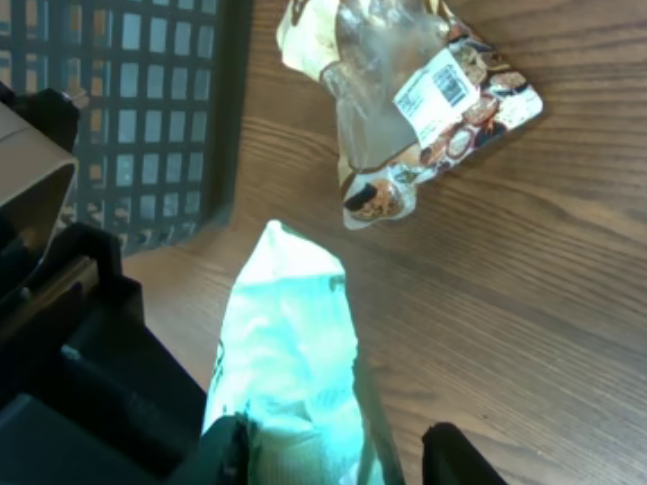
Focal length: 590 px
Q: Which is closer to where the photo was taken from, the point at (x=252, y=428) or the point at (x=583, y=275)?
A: point at (x=252, y=428)
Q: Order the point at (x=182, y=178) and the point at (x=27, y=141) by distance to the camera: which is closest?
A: point at (x=27, y=141)
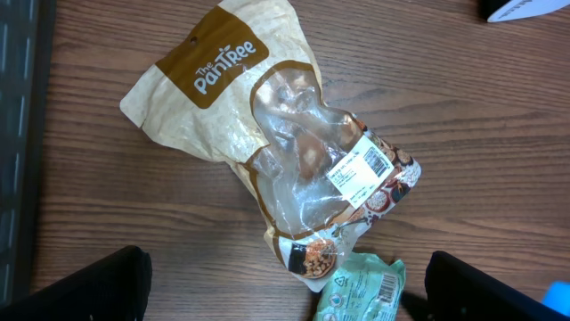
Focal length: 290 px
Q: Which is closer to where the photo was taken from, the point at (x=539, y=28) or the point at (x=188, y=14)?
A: point at (x=188, y=14)
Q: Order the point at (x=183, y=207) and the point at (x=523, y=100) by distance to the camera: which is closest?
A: point at (x=183, y=207)
